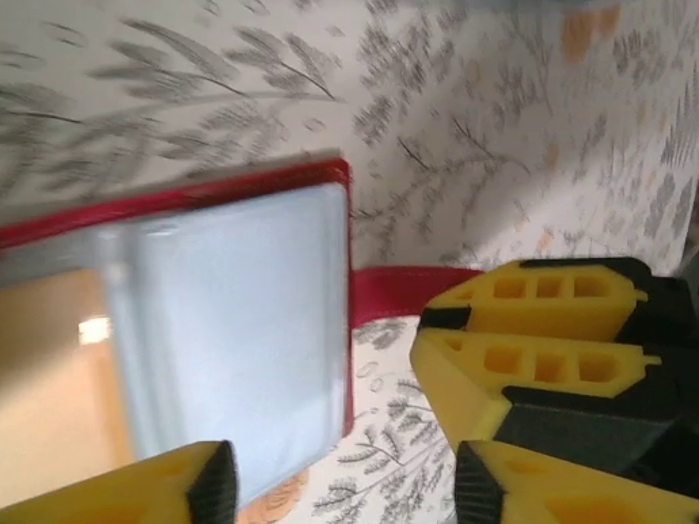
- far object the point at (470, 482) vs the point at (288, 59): the point at (288, 59)
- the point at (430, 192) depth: 21.0 centimeters
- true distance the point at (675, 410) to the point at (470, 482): 6.3 centimeters
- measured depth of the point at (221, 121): 13.4 centimeters
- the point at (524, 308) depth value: 16.0 centimeters
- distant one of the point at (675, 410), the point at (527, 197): the point at (527, 197)
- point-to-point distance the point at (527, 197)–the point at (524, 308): 12.8 centimeters
